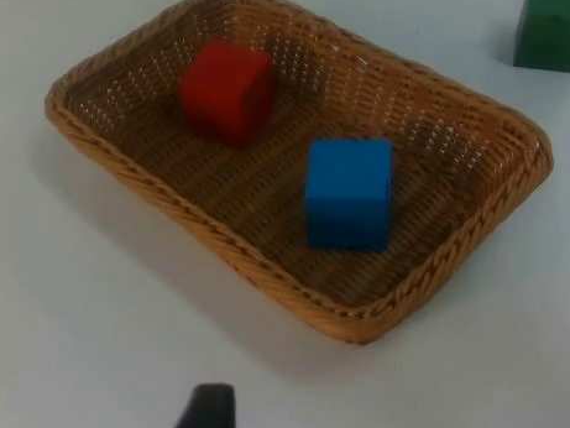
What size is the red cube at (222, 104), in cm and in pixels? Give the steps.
Actual span ≈ 6.7 cm
Edge pixels: (213, 137), (239, 46)
Span in pixels = sqrt((239 - 213)^2 + (137 - 46)^2) = 95 px
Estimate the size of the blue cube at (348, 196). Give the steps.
Actual span ≈ 6.8 cm
Edge pixels: (348, 140), (348, 249)
Span in pixels = 249 - 140 = 109 px
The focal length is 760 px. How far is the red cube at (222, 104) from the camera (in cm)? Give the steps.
Distance from the camera = focal length * actual span / span in pixels = 760 * 6.7 / 95 = 53.6 cm
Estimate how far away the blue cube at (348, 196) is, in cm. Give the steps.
Distance from the camera = focal length * actual span / span in pixels = 760 * 6.8 / 109 = 47.4 cm
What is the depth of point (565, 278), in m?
0.472
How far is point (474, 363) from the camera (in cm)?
43.9
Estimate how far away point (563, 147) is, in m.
0.543
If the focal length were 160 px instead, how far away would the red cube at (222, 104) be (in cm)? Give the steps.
Distance from the camera = focal length * actual span / span in pixels = 160 * 6.7 / 95 = 11.3 cm
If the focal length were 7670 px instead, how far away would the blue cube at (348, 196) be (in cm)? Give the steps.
Distance from the camera = focal length * actual span / span in pixels = 7670 * 6.8 / 109 = 478.5 cm
